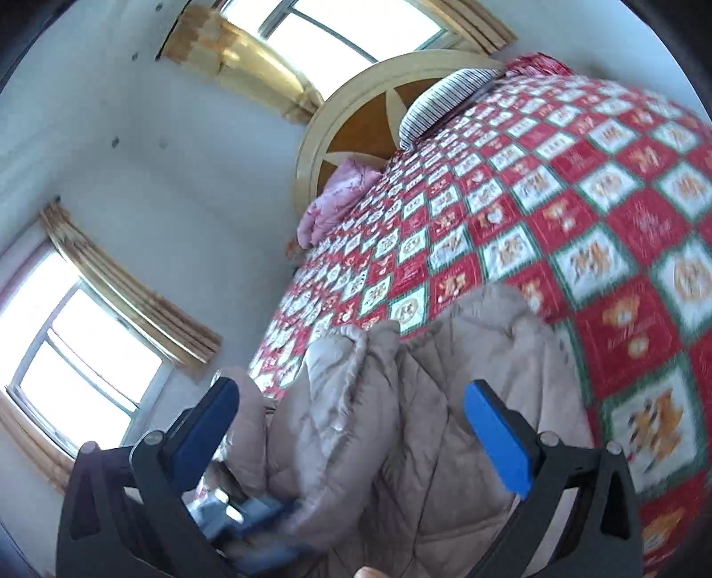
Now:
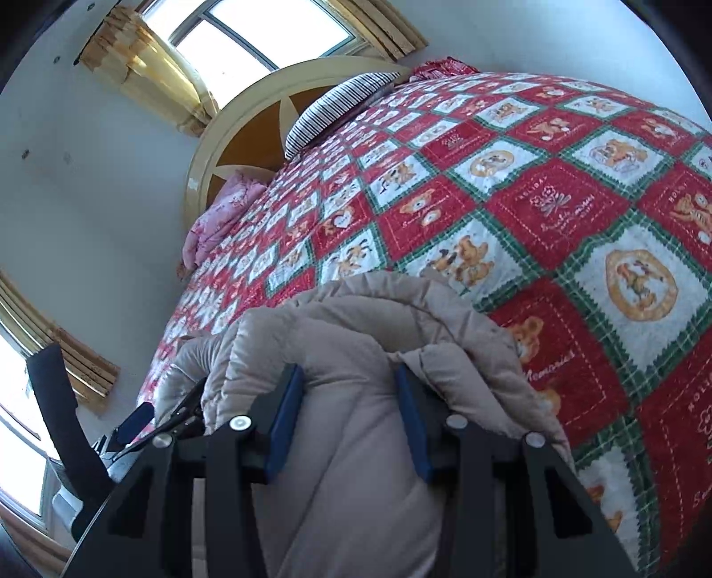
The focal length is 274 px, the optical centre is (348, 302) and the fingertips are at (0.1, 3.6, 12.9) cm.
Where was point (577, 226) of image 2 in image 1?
[661, 240]
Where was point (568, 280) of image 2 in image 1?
[653, 275]
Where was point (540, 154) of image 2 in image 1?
[639, 181]
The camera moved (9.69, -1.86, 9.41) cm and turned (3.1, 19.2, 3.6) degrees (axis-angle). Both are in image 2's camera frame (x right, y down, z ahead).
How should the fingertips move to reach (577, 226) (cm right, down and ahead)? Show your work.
In image 1: (661, 240)
Lens distortion: too large to triangulate
Depth ~ 12.7 cm
Right of the camera ~ 15.1 cm
Down from the camera ~ -5.0 cm
From the fingertips = (right, down, depth) - fingertips = (15.1, -5.0, 12.7) - (0.1, 3.6, 12.9) = (15.0, -8.6, -0.2) cm
Between the fingers? no
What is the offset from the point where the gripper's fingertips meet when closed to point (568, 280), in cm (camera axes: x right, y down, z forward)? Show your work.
In image 1: (653, 275)
Lens distortion: too large to triangulate
Depth ~ 12.0 cm
Right of the camera ~ 12.7 cm
Down from the camera ~ -1.2 cm
From the fingertips = (right, down, depth) - fingertips = (12.7, -1.2, 12.0) - (0.1, 3.6, 12.9) = (12.6, -4.8, -0.9) cm
Between the fingers? no
